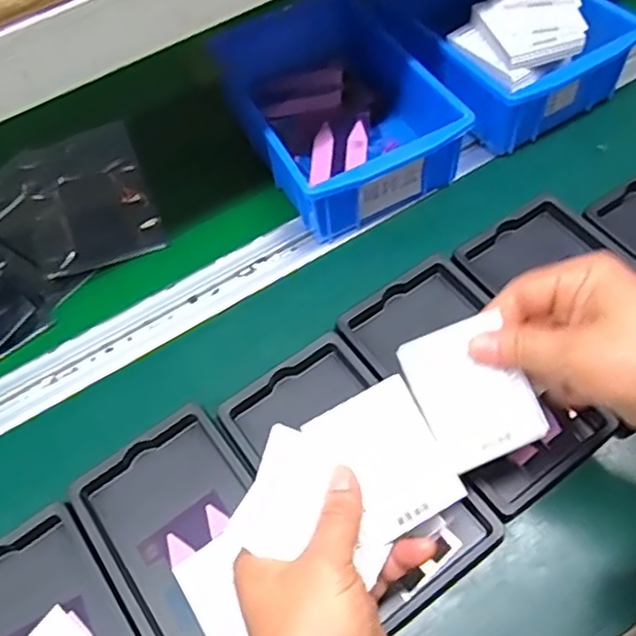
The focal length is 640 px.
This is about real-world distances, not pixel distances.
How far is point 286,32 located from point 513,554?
1.426 ft

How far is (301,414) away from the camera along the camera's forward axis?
41.2 centimetres

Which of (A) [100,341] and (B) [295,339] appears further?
(B) [295,339]

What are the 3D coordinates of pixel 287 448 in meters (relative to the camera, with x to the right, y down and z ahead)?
(-0.015, 0.063, 0.310)

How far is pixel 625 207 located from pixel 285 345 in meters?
0.367

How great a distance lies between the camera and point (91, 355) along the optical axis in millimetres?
445

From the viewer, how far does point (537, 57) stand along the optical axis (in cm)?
45.4

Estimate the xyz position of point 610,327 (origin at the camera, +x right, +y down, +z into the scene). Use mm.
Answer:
(132, 4, 288)

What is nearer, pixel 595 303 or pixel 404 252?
pixel 595 303

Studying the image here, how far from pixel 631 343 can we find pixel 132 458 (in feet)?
0.932

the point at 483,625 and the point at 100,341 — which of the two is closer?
the point at 483,625

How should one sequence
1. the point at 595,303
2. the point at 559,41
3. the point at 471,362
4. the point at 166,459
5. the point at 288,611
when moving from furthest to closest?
1. the point at 559,41
2. the point at 166,459
3. the point at 471,362
4. the point at 595,303
5. the point at 288,611

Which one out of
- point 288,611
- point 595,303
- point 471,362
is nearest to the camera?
point 288,611

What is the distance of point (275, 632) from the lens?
10.07 inches

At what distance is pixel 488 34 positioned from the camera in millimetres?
465

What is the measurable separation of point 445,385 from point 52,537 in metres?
0.239

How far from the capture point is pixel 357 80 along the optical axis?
0.531 metres

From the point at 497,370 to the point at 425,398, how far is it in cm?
4.1

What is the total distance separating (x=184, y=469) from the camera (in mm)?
403

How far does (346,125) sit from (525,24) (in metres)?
0.147

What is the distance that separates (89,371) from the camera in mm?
444

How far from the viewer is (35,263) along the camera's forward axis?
0.483 metres

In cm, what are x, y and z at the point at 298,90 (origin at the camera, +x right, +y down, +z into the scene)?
(-1.6, -19.1, 53.9)
